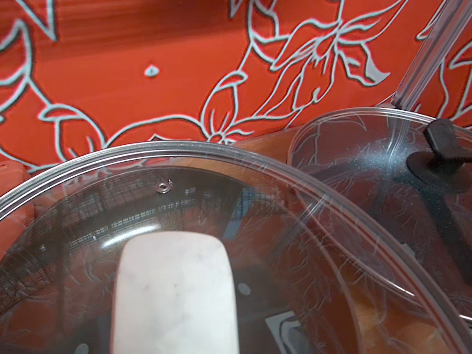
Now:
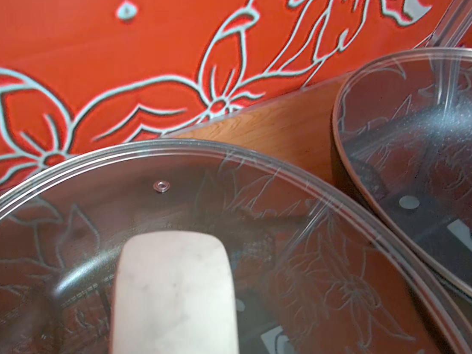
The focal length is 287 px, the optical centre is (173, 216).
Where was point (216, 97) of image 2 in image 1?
[214, 132]
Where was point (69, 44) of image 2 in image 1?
[110, 91]
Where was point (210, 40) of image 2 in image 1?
[210, 92]
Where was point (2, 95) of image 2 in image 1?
[61, 121]
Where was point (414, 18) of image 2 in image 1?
[376, 81]
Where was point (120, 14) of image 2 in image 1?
[147, 73]
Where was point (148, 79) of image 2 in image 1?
[163, 116]
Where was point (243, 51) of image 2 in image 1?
[235, 100]
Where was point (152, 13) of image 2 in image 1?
[168, 72]
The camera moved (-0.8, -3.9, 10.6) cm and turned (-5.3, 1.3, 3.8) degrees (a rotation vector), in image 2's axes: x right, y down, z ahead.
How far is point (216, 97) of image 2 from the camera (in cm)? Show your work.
Same point in image 1: (214, 132)
Lens distortion: small, but non-square pixels can throw off triangulation
Estimated depth: about 40.1 cm
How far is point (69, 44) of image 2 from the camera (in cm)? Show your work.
Same point in image 1: (110, 91)
Lens distortion: small, but non-square pixels can throw off triangulation
Estimated depth: about 27.7 cm
